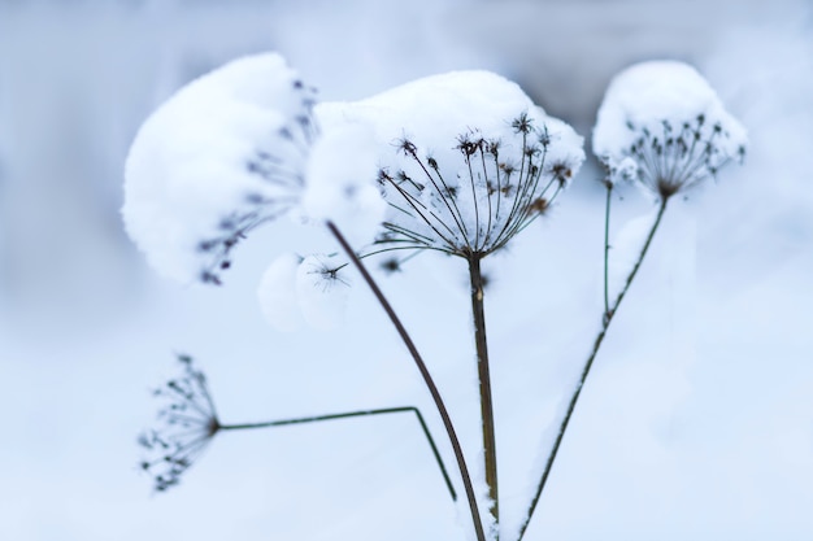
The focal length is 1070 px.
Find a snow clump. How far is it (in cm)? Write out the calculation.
Position in the image: (461, 160)
Endpoints: (321, 123), (573, 175)
Size in the image = √((573 − 321)² + (175 − 123)²) = 257 px
Actual size ≈ 7.7 cm
Depth = focal length × actual size / size in the image = 1070 × 7.7 / 257 = 32.1 cm
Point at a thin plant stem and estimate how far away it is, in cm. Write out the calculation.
Position in the image: (485, 383)
Endpoints: (474, 253), (498, 539)
Size in the image = √((498 − 474)² + (539 − 253)²) = 287 px
Actual size ≈ 8.3 cm
Depth = focal length × actual size / size in the image = 1070 × 8.3 / 287 = 30.9 cm
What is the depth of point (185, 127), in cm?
26.0
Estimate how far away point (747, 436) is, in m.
0.46
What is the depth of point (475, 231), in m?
0.31
